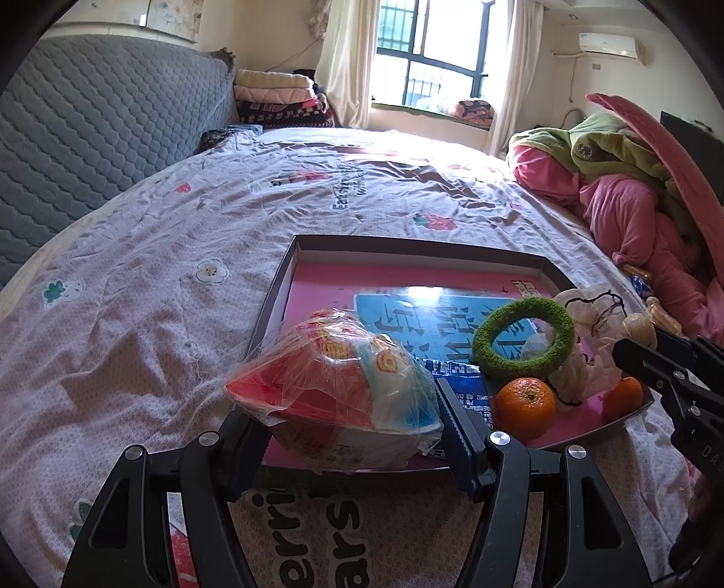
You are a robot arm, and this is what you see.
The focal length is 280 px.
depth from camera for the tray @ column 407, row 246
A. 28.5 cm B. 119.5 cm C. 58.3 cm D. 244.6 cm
A.
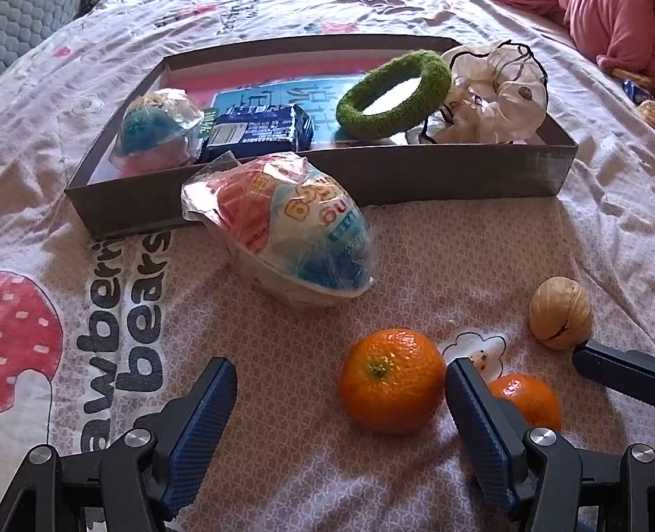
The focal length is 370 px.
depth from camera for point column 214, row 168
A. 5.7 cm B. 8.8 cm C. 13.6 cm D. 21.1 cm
C.
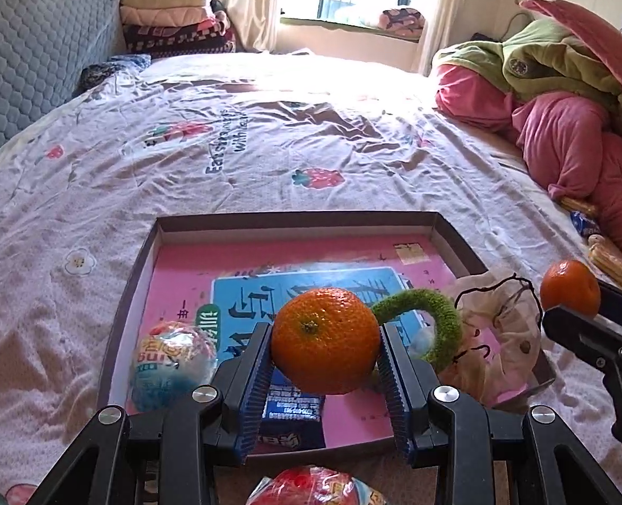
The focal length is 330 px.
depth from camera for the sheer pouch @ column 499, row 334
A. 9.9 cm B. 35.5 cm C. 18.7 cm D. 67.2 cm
C.
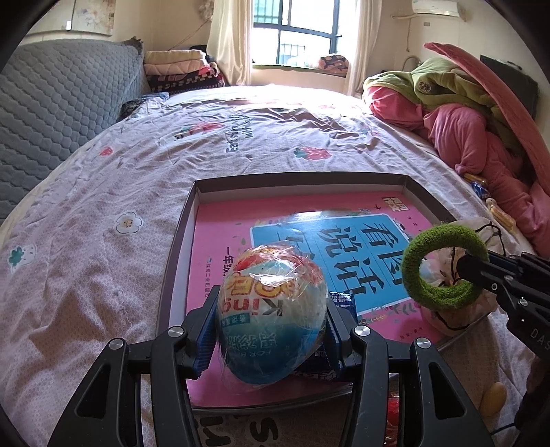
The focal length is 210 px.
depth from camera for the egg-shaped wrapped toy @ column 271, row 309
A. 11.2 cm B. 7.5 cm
B.
